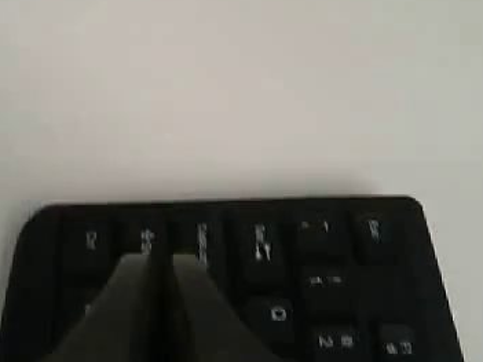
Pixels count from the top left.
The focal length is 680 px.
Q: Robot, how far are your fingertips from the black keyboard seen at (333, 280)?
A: Around 113 millimetres, I'd say.
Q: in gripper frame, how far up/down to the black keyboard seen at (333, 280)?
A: It's 41 millimetres down.
